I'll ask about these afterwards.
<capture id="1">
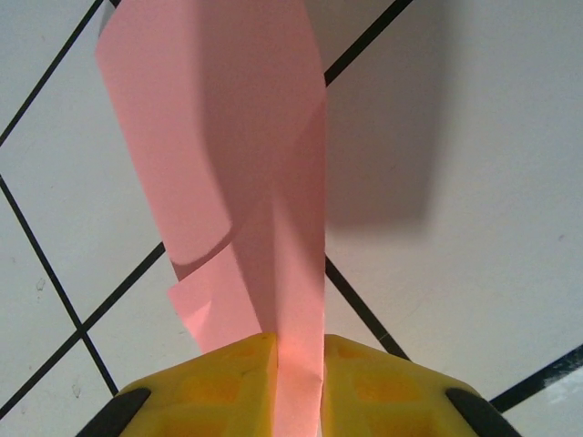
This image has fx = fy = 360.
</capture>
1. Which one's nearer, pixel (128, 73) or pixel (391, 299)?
Closer: pixel (391, 299)
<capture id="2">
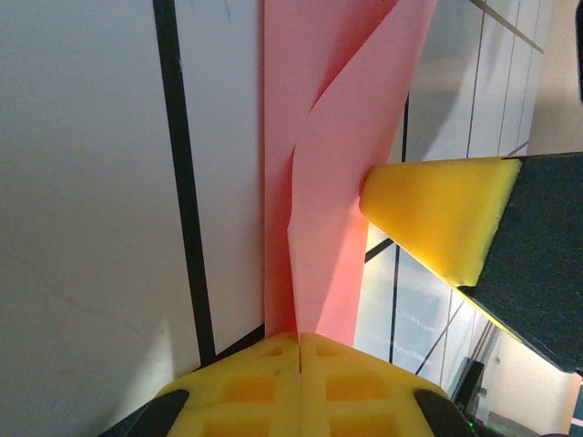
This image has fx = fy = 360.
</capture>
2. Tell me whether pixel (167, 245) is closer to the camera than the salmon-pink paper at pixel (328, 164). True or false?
True.
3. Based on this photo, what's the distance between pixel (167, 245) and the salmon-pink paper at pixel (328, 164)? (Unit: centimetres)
About 4.9 centimetres, straight-line.
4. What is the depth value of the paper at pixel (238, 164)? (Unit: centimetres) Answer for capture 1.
Somewhere near 11.9 centimetres.
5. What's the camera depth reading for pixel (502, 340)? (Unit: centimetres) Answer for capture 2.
The camera is 59.2 centimetres from pixel (502, 340).
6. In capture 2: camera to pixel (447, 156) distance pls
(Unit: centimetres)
Pixel (447, 156) sits about 18.7 centimetres away.
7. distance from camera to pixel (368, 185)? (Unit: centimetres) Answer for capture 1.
About 10.7 centimetres.
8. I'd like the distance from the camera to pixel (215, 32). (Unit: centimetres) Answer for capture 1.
About 12.3 centimetres.
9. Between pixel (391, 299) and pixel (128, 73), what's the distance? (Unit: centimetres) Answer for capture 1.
Roughly 12.8 centimetres in a straight line.
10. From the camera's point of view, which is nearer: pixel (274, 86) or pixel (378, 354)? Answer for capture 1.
Going with pixel (378, 354).
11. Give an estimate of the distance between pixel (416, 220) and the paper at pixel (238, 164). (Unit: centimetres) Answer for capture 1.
About 5.9 centimetres apart.
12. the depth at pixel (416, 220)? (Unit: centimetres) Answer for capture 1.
It's 10.2 centimetres away.
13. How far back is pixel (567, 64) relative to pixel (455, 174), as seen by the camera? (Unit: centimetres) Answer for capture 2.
Estimated 35.6 centimetres.
